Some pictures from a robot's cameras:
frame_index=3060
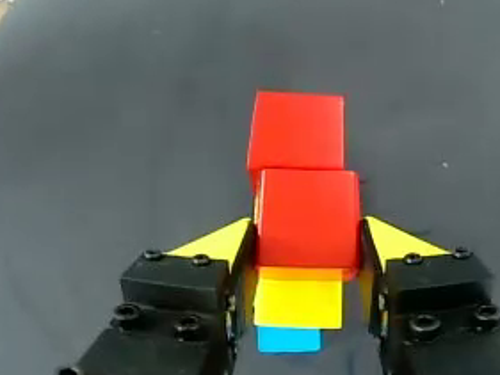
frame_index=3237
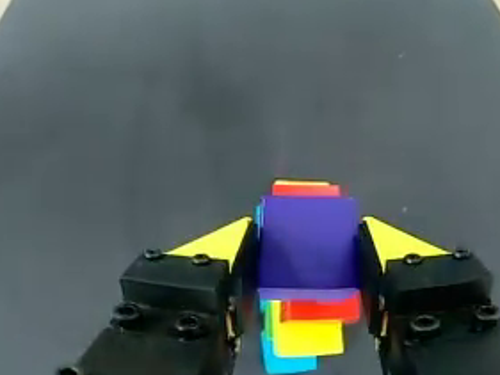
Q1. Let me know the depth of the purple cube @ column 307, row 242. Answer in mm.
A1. 109 millimetres

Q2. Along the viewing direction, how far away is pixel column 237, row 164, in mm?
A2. 305 millimetres

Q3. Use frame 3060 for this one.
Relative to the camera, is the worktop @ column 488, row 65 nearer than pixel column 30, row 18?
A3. yes

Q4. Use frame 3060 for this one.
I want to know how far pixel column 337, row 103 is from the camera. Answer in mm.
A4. 114 millimetres

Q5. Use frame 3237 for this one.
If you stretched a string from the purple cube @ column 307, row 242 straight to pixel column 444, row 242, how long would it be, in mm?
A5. 216 millimetres

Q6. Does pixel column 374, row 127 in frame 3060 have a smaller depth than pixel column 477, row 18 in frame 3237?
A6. yes

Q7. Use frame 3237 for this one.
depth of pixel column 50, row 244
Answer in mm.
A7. 272 millimetres

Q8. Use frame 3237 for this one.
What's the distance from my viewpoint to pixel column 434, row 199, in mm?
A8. 290 millimetres

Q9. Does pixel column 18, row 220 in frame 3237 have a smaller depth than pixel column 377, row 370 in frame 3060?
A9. no

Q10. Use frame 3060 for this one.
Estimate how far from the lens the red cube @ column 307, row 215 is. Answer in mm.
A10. 104 millimetres

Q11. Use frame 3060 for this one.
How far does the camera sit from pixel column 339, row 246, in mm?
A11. 100 millimetres

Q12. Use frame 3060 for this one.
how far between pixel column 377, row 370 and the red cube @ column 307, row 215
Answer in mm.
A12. 143 millimetres

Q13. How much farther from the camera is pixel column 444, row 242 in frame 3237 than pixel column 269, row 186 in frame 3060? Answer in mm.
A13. 167 millimetres

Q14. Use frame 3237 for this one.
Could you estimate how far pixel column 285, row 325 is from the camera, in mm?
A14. 170 millimetres

